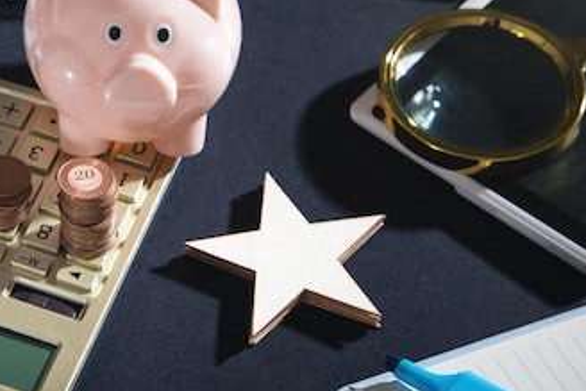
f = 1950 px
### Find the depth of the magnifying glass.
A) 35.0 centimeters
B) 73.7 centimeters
B

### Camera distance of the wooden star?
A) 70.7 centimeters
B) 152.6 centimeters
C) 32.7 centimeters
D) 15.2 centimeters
A

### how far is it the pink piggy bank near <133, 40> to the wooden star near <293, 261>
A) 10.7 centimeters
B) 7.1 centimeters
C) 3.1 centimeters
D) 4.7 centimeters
A

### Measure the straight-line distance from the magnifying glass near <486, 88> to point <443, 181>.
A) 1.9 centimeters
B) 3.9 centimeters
B

